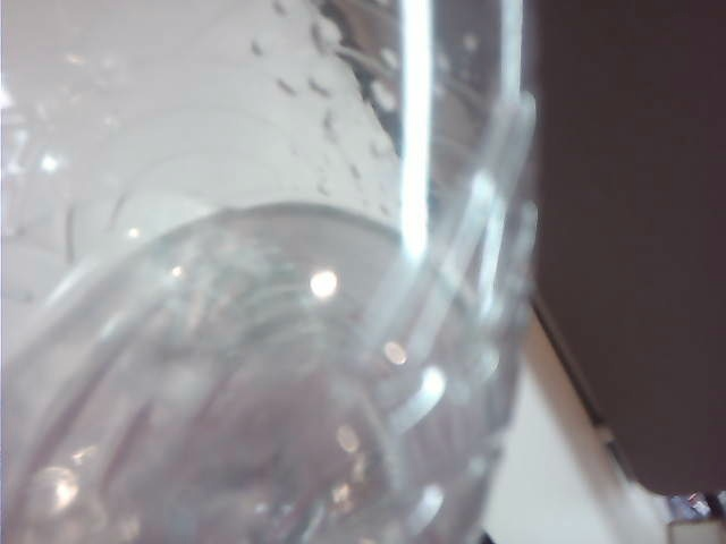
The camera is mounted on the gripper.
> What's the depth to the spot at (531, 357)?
approximately 568 mm
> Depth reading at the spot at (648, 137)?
approximately 475 mm
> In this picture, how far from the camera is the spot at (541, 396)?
approximately 552 mm
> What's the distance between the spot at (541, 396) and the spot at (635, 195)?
approximately 225 mm
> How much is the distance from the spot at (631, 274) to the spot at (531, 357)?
approximately 134 mm
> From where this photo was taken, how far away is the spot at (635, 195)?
approximately 501 mm
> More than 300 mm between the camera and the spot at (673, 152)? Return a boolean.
true
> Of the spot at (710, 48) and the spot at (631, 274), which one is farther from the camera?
the spot at (631, 274)
